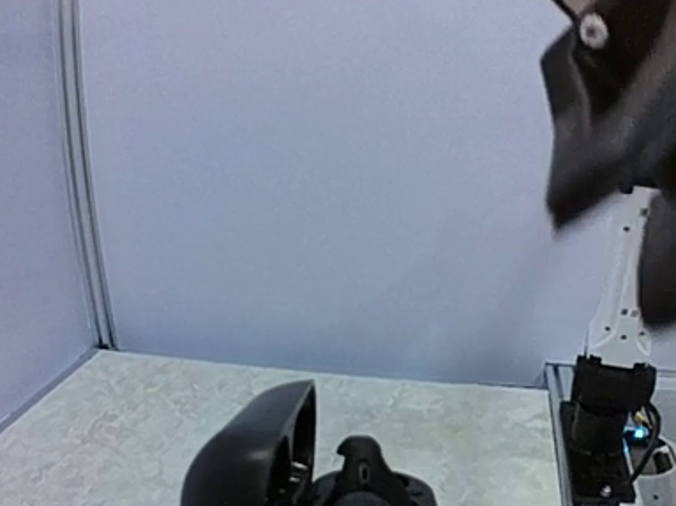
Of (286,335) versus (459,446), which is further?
(286,335)

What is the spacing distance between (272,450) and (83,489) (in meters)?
0.639

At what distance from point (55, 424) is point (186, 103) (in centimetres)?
48.9

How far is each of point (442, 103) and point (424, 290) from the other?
0.862 feet

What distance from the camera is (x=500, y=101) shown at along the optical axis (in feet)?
2.455

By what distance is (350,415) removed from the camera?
73.8cm

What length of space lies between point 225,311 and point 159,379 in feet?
0.509

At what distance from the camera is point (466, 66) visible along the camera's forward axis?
2.450 ft

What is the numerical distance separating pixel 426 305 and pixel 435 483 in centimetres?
30.4

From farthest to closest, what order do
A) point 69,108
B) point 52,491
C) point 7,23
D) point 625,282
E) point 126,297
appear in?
point 126,297 > point 69,108 > point 7,23 > point 52,491 > point 625,282

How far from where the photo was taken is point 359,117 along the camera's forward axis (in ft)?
2.622

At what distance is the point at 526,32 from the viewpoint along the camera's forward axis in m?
0.714

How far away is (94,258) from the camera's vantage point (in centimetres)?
95.9

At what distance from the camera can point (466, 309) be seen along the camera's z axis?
2.746 ft

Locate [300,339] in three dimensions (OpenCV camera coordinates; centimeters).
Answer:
(-5.7, 13.2, 91.1)

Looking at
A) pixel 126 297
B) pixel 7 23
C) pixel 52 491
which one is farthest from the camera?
pixel 126 297

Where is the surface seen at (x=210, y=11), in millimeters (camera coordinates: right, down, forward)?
(-182, -348, 805)

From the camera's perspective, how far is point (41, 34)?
80.8cm

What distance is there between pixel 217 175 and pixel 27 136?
0.299 m

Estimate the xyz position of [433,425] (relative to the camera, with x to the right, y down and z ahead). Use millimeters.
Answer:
(116, 210, 705)

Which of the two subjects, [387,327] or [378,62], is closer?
[378,62]

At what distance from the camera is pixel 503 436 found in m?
0.674
